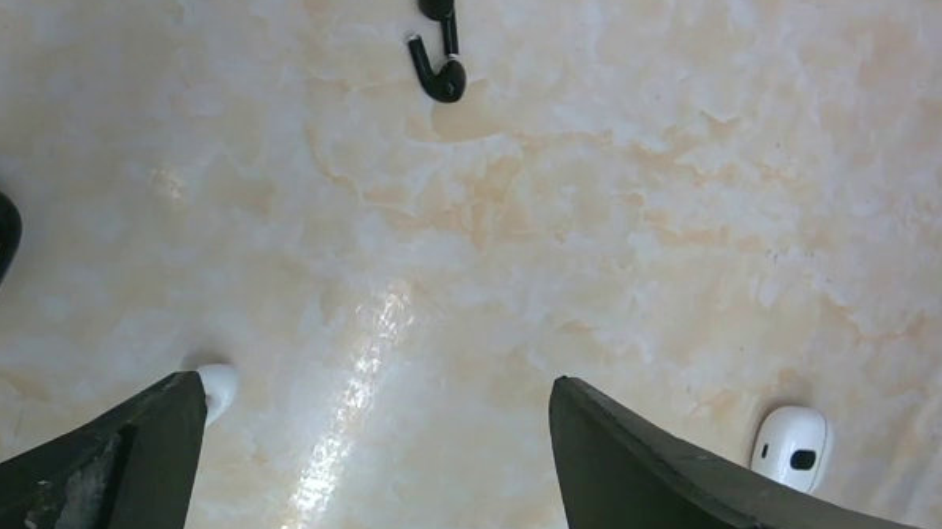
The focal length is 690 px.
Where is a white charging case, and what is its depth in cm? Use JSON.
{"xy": [791, 449], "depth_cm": 37.9}
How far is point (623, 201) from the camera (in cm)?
33.6
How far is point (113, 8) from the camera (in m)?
0.245
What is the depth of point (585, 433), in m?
0.123
